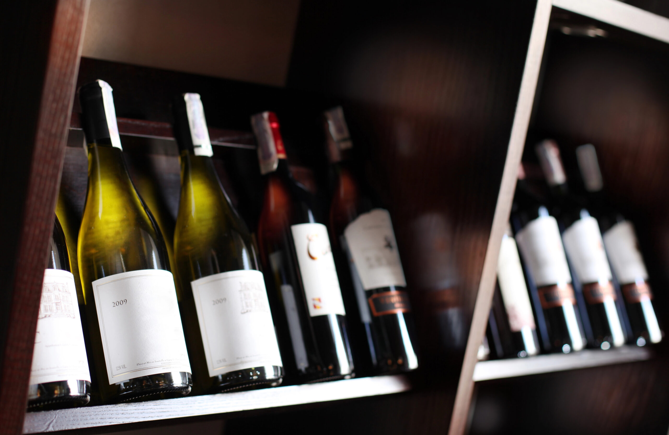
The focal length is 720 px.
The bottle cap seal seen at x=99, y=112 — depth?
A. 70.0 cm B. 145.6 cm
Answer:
A
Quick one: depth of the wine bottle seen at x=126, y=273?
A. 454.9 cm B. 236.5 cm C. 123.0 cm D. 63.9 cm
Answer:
D
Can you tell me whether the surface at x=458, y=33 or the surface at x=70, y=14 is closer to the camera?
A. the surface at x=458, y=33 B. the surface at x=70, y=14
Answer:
B
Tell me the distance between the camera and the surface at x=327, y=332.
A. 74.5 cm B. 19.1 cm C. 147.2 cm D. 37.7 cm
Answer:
A
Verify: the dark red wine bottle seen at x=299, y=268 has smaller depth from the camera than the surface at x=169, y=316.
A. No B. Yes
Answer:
A
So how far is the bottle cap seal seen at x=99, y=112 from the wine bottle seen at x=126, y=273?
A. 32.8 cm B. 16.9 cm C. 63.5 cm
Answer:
B
